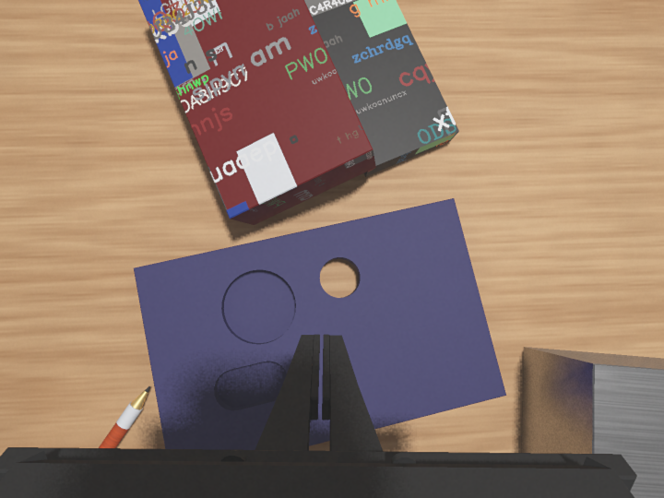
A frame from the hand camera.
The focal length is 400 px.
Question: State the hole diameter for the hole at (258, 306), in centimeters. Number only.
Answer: 4.0

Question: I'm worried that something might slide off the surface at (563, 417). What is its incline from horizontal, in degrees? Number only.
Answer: 90

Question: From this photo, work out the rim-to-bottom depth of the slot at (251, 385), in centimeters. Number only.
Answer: 0.7

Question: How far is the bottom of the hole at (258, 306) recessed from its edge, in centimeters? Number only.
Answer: 0.6

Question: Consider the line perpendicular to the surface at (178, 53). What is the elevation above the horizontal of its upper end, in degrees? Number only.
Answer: 78

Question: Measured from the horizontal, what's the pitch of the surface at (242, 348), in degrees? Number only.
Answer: 0

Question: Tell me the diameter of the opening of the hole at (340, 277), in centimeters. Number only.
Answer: 2.2

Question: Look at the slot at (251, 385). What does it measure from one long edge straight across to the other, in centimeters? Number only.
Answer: 2.1

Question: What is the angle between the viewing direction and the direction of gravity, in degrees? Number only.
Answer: 7

